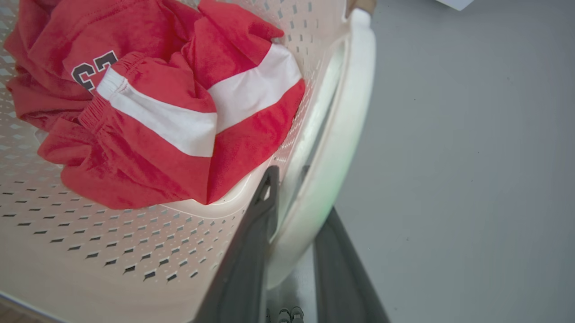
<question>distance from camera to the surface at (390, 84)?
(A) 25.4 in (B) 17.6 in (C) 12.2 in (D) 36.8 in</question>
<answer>(B)</answer>
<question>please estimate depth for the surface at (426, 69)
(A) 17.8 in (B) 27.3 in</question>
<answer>(A)</answer>
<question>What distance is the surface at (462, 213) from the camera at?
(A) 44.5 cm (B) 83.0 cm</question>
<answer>(A)</answer>
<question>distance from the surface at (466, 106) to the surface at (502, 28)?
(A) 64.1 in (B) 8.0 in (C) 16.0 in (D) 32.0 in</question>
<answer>(B)</answer>
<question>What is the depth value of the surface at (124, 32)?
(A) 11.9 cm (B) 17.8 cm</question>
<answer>(B)</answer>
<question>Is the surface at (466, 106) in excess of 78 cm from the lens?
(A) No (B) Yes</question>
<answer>(A)</answer>
